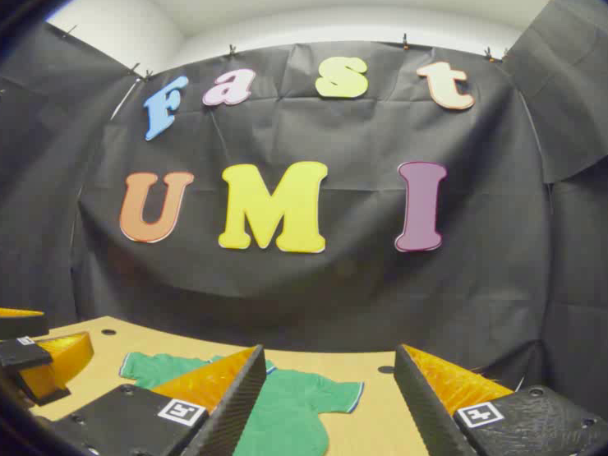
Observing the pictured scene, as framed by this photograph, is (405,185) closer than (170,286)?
Yes

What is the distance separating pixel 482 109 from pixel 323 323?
811 mm

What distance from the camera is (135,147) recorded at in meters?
0.67

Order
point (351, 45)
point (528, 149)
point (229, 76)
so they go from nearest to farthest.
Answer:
point (528, 149) < point (351, 45) < point (229, 76)

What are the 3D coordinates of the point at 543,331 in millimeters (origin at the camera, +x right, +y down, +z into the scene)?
(665, 333, 443)

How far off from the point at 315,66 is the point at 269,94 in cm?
16.5

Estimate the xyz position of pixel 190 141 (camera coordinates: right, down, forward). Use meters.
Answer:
(-0.356, -0.299, 0.712)

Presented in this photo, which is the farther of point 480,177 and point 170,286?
point 170,286

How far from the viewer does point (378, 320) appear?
616 mm

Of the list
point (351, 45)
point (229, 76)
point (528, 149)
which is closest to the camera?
point (528, 149)

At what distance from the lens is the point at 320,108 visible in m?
0.64

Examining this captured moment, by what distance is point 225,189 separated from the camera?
0.70m

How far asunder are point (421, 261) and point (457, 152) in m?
0.34

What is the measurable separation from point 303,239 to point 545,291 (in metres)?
0.71

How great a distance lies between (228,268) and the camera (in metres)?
0.70

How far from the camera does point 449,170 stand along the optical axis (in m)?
0.57

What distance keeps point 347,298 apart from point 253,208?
359 mm

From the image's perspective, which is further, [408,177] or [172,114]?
[172,114]

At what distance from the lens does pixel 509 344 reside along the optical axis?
502mm

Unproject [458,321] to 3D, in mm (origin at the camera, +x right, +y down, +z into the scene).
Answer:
(407, 286, 570)

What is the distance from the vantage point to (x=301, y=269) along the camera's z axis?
652mm

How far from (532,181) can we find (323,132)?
0.60 metres

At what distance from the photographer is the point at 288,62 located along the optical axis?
2.136 ft
